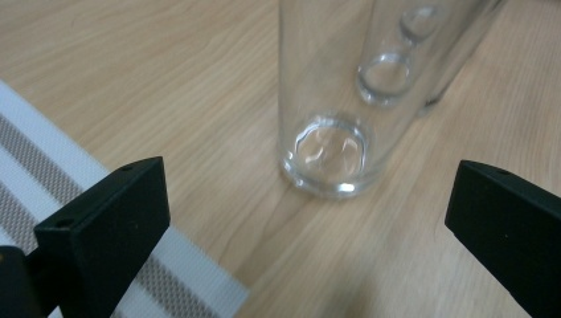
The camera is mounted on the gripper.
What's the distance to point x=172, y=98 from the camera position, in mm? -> Maybe 188 mm.
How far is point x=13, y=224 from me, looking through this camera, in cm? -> Roughly 13.7 cm from the viewpoint.
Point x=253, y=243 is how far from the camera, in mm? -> I'd estimate 135 mm.
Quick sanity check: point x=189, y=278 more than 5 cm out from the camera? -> yes
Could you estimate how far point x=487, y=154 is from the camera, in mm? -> That's 167 mm.
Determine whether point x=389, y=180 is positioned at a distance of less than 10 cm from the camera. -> no
